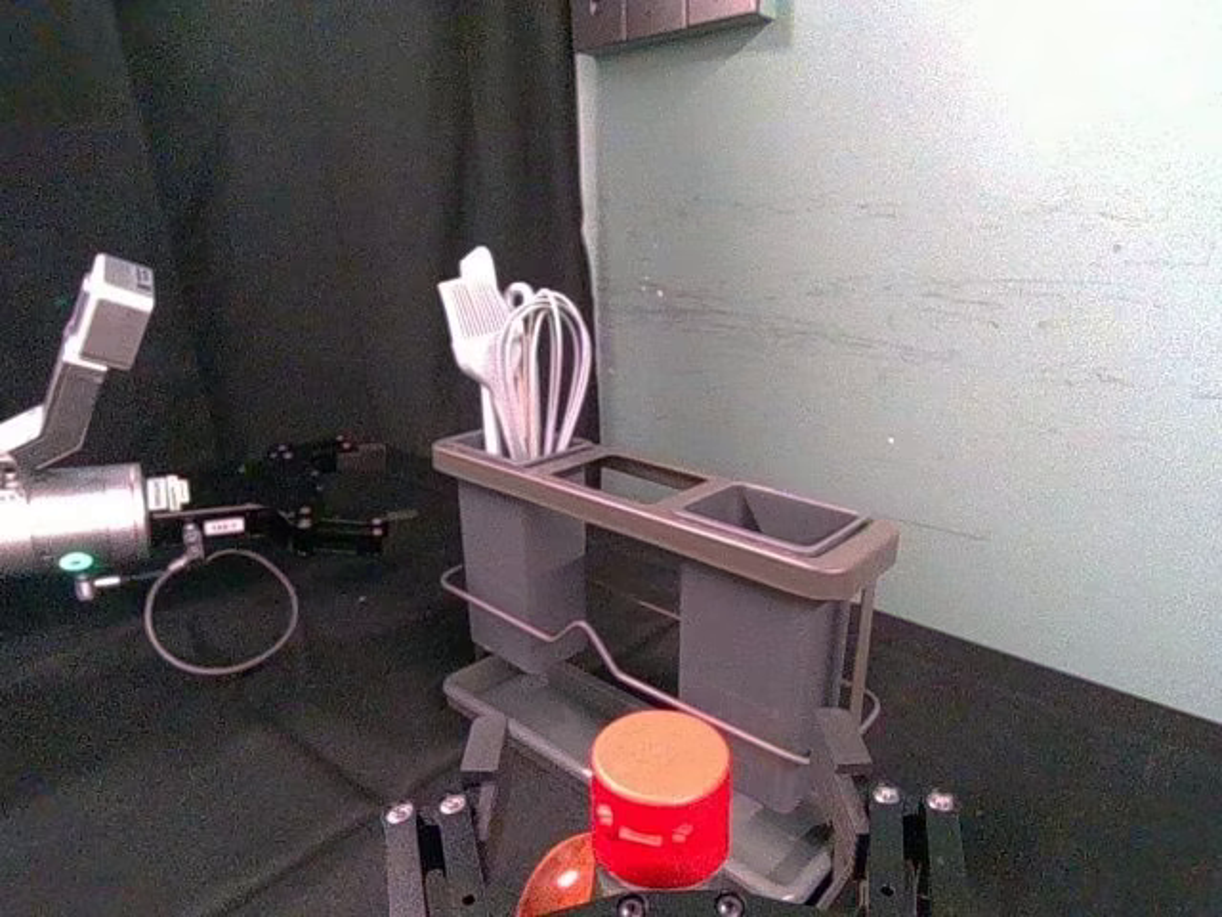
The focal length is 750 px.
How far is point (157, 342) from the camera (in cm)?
78.0
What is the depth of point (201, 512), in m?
0.433
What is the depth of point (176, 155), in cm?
75.4
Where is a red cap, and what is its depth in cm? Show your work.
Pixel: (657, 799)
Opposite edges: (590, 799), (732, 799)
Apparent size = 732 - 590 = 142 px
Physical size ≈ 2.8 cm
Distance = focal length · physical size / apparent size = 750 · 2.8 / 142 = 14.8 cm
